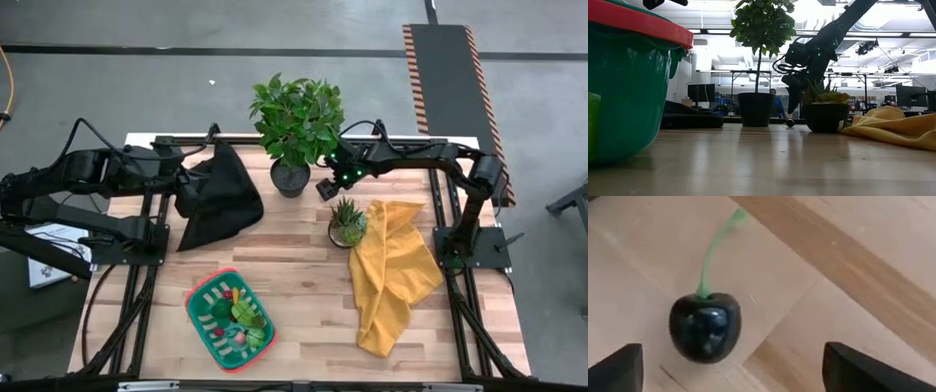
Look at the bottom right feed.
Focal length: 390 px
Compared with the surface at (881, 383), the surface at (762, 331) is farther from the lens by 6.2 centimetres.
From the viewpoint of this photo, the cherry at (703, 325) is 12.5 centimetres away.
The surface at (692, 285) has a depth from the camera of 14.6 centimetres.
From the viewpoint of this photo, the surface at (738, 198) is 14.3 centimetres away.
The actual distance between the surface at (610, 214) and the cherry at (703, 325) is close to 6.4 centimetres.
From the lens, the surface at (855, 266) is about 14.0 centimetres away.
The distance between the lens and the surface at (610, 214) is 14.8 centimetres.
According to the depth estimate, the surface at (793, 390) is 14.4 centimetres from the camera.
